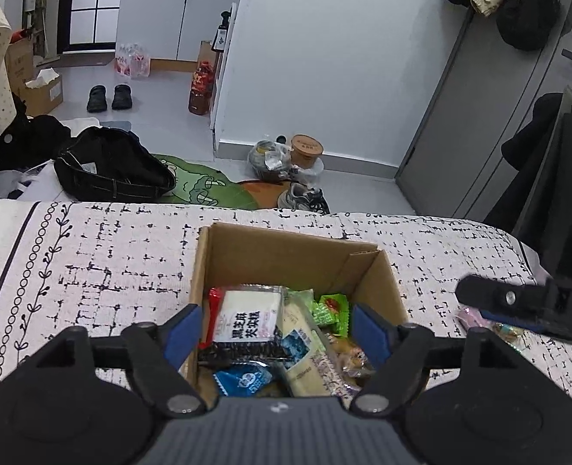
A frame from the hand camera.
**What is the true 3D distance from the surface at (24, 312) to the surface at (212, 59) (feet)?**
5.2 ft.

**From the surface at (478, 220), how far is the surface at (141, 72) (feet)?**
7.0 ft.

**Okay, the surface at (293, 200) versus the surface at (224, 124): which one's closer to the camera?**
The surface at (293, 200).

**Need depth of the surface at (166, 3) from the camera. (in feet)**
5.6 ft.

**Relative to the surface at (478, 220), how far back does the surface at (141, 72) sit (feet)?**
2.4 ft.

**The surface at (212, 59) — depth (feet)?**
4.8 ft.

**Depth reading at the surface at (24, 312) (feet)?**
0.8 ft.

